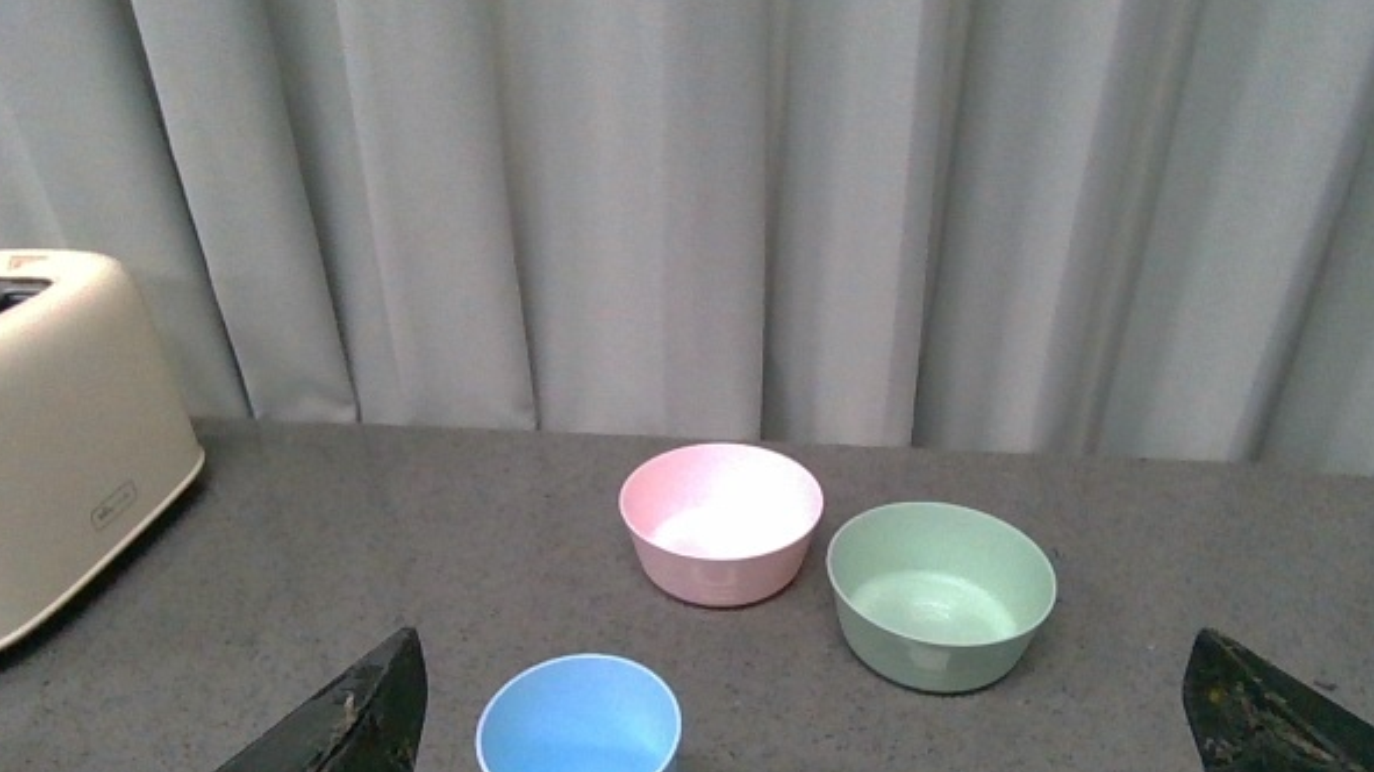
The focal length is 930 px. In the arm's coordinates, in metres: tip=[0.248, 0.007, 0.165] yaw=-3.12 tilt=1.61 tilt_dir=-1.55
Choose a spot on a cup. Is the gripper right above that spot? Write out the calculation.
Cup: pixel (577, 738)
Where the gripper would land: below the image
Gap right in the image ~ -0.073 m
Gap up in the image ~ 0.216 m
Image right, in the arm's axes = (cos(yaw), sin(yaw)) = (cos(-3.12), sin(-3.12)) = (-1.000, -0.022)
Image up, in the arm's axes = (-sin(yaw), cos(yaw)) = (0.022, -1.000)
Move = gap right * image right + gap up * image up = -0.073 * (-1.000, -0.022) + 0.216 * (0.022, -1.000) = (0.078, -0.214) m
New position = tip + move = (0.248, 0.007) + (0.078, -0.214) = (0.326, -0.207) m
Length of the move = sqrt(0.078**2 + (-0.214)**2) = 0.228 m
Lined up (within 0.02 m)? 0.228 >= 0.02, so no
